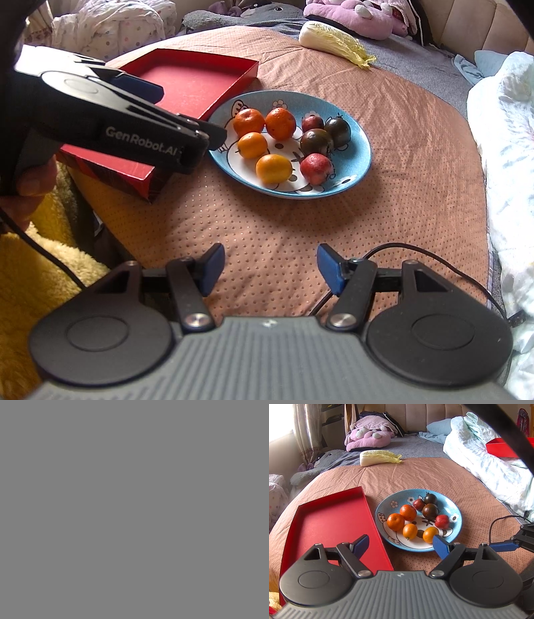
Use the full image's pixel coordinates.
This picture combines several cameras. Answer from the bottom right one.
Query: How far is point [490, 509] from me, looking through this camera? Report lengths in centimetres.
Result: 31.5 cm
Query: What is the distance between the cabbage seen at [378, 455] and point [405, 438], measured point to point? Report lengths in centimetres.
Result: 81.3 cm
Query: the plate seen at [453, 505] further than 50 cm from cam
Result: No
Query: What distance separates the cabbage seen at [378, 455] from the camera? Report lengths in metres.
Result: 0.550 m
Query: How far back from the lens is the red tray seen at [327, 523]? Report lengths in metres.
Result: 0.300 m
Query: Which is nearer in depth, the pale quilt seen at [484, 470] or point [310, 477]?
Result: The pale quilt seen at [484, 470]
